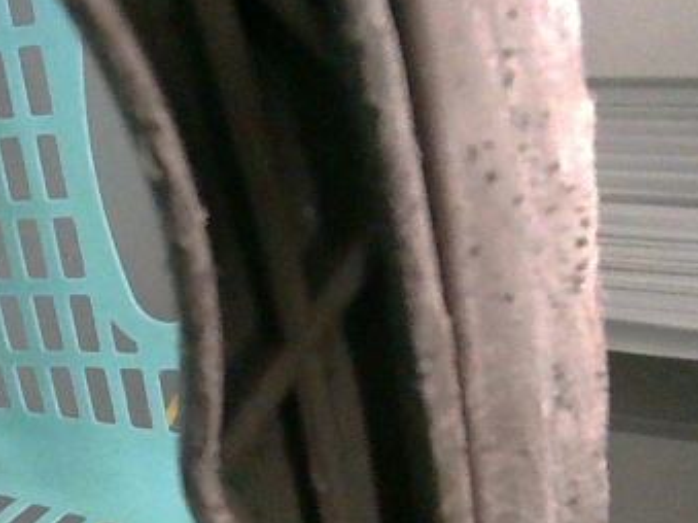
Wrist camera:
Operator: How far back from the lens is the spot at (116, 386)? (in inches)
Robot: Looks like 10.9 inches.
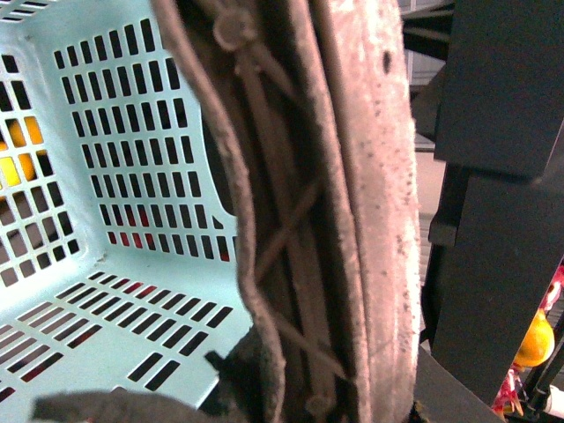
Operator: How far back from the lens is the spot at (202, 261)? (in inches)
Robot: Looks like 12.0 inches.
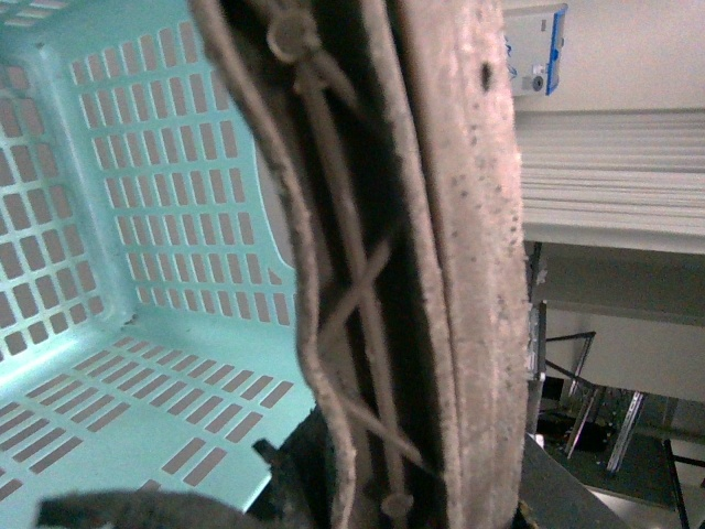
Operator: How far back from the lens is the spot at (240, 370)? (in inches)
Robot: Looks like 11.5 inches.
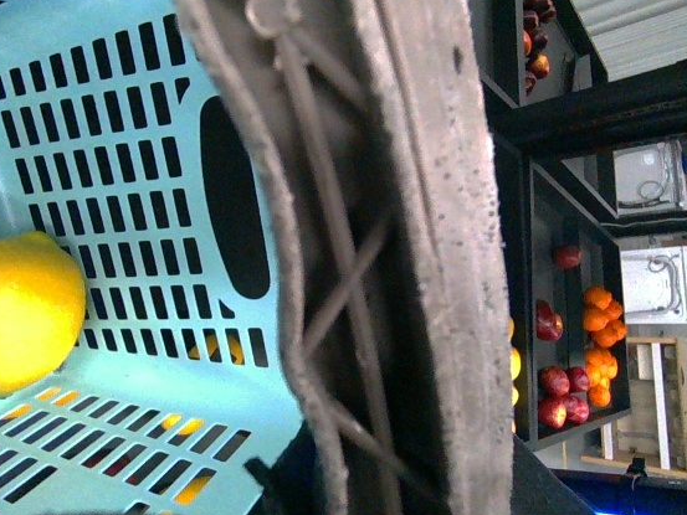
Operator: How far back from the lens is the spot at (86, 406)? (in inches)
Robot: Looks like 11.4 inches.
